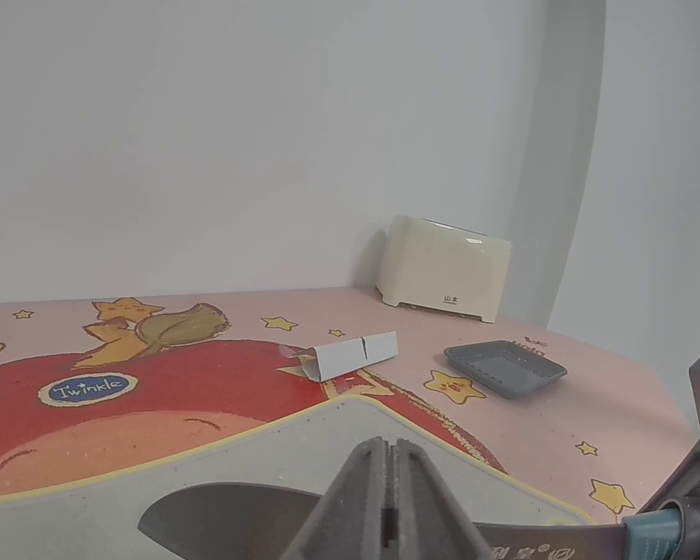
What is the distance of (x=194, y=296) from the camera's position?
37.0 centimetres

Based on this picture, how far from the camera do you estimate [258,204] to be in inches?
16.69

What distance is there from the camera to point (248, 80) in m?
0.37

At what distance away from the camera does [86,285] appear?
280 mm

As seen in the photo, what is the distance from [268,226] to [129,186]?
0.608 feet

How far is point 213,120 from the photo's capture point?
0.35 metres

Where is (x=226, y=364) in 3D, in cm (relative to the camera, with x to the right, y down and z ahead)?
(-7.4, 4.9, 18.5)

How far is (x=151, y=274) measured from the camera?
1.090ft

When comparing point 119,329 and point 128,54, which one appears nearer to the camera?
point 119,329

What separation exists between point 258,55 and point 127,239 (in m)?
0.28

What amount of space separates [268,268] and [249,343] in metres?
0.25

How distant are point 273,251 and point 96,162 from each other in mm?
247

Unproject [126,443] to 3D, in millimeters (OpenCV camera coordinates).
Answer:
(-90, 64, 108)

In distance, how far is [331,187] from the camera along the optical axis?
1.681 ft

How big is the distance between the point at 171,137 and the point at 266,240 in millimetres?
179

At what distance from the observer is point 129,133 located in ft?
0.93

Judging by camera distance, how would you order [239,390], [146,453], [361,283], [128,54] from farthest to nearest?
[361,283], [128,54], [239,390], [146,453]

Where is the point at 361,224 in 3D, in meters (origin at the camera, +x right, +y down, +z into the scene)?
(0.021, -0.101, 0.583)

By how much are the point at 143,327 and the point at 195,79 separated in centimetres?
29.1

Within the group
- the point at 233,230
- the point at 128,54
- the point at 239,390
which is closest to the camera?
the point at 239,390

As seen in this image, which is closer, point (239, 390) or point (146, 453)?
point (146, 453)

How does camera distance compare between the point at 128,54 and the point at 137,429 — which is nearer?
the point at 137,429

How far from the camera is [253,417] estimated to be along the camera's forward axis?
0.473 ft
